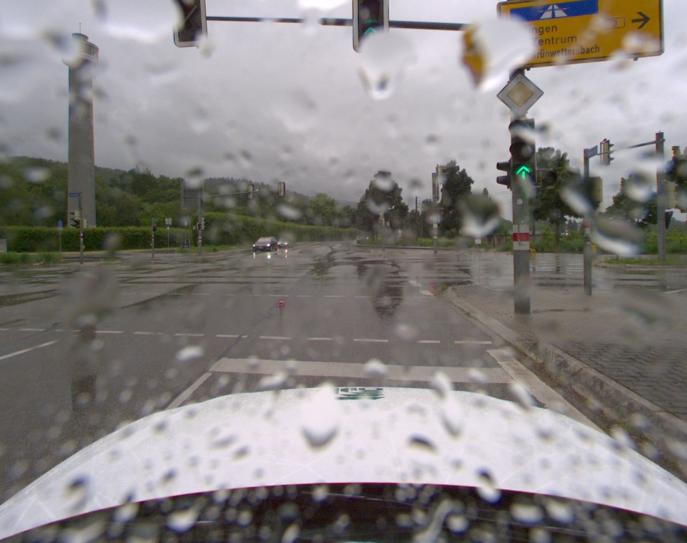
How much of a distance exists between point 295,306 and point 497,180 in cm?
474

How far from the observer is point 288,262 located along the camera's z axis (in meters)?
22.4

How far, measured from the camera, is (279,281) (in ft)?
45.0

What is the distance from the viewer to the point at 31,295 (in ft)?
37.6

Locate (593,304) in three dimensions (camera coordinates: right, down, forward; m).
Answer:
(5.08, 0.62, 8.59)

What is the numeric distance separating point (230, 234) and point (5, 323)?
4352 cm

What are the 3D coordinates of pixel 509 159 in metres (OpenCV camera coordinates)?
(3.11, -2.08, 7.65)

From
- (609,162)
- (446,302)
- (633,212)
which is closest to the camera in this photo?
(446,302)

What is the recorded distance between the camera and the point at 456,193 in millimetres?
45454

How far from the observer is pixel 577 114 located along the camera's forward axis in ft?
23.5

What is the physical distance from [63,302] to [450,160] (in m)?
40.4

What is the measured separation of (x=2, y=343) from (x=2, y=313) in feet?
10.8

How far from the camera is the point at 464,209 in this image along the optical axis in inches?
1750

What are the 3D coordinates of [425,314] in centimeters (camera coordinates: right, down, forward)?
(145, 73, 759)

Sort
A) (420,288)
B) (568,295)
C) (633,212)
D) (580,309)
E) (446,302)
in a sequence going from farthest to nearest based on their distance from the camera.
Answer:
(633,212), (420,288), (568,295), (446,302), (580,309)

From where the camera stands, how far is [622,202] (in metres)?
50.8

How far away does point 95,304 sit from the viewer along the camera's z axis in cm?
962

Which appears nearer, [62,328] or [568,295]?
[62,328]

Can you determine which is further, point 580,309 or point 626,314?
point 580,309

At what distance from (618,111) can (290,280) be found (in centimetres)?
974

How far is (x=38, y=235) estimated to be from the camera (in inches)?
1703

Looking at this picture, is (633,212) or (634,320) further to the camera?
(633,212)

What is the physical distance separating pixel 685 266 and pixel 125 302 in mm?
19880
